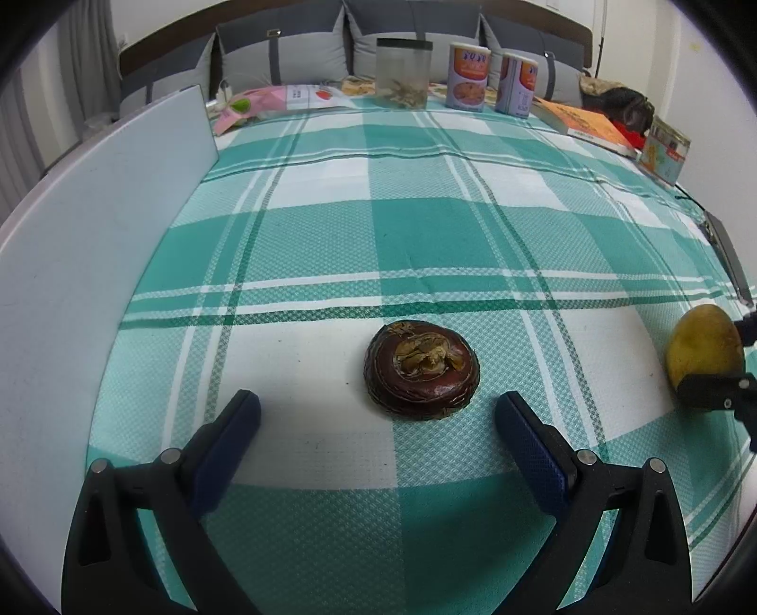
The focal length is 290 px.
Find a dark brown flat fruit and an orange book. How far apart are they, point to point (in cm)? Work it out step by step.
Dark brown flat fruit: pixel (422, 376), depth ≈ 9.7 cm
Orange book: pixel (589, 124), depth ≈ 35.9 cm
Gap across the image ≈ 55.6 cm
Depth gap = 35.9 − 9.7 = 26.2 cm
Total distance = √(gap across the image² + depth gap²) = √(55.6² + 26.2²) = 61.5 cm
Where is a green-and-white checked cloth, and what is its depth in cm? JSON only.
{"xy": [379, 246], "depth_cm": 16.5}
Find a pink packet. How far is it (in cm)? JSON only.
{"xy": [265, 102], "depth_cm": 32.4}
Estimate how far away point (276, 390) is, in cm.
11.5
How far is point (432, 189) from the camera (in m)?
0.204
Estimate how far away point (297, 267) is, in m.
0.156
